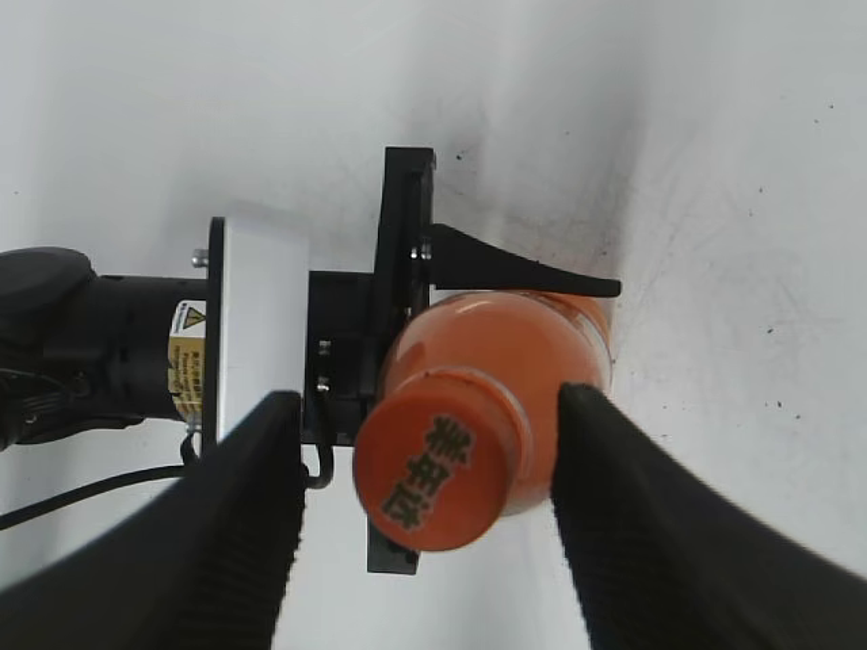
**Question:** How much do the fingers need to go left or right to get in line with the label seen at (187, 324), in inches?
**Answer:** 3.3 inches left

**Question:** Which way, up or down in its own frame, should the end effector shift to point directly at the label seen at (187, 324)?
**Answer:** down

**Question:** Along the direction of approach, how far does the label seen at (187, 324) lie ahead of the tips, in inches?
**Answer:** roughly 4.5 inches

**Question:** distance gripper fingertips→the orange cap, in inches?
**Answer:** roughly 0.3 inches

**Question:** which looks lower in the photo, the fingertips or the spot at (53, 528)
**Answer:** the spot at (53, 528)

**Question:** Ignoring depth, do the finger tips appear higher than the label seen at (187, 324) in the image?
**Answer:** no

